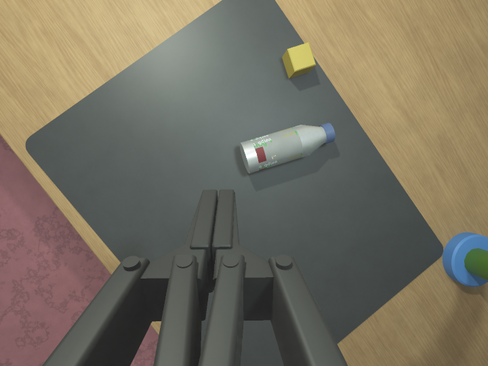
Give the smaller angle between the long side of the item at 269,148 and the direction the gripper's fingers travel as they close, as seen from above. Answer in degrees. 17 deg
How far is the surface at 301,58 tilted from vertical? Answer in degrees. 90 deg
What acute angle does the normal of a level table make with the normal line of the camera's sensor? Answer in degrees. 7 deg
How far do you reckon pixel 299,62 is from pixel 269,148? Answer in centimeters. 13.6 centimetres
